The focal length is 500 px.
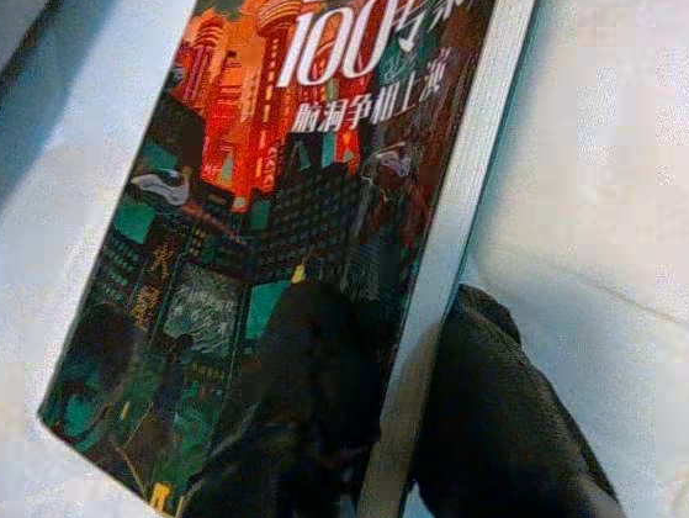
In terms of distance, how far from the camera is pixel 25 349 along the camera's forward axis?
0.559ft

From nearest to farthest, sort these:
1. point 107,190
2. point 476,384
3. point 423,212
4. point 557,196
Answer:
point 476,384
point 423,212
point 557,196
point 107,190

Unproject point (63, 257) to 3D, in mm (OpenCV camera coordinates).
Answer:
(-98, -1, 173)

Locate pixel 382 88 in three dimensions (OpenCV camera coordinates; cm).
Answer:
(0.8, -3.8, 11.1)

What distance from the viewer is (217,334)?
0.130 m

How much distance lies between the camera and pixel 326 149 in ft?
0.396

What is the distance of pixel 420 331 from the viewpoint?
0.077 meters

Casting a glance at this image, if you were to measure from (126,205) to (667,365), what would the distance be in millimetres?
157

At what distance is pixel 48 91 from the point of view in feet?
0.658

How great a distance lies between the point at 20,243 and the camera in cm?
18.7

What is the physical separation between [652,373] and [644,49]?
0.082 m

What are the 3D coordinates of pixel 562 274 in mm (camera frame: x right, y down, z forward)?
(53, 4, 123)

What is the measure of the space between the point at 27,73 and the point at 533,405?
0.232m

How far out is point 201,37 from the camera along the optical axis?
160 mm

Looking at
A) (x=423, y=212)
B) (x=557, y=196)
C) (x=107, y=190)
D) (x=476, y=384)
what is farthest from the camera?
(x=107, y=190)

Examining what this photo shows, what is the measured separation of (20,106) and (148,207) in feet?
0.328

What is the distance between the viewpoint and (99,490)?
5.73 inches

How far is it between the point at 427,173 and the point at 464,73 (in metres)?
0.019

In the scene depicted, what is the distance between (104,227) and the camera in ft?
0.544

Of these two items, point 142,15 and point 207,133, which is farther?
point 142,15

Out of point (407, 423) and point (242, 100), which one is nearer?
point (407, 423)

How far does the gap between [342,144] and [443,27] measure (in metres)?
0.033

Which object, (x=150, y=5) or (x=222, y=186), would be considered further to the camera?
(x=150, y=5)
